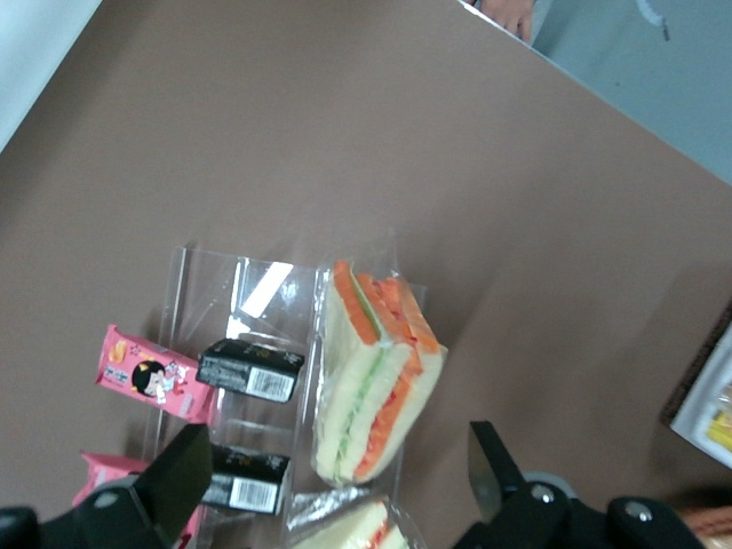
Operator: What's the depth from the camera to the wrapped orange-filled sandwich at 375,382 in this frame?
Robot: 22.8 centimetres
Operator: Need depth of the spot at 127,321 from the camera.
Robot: 46.9 centimetres
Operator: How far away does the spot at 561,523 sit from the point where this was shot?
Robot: 8.6 centimetres
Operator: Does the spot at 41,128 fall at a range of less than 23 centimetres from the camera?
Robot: no
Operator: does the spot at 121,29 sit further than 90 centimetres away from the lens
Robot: no
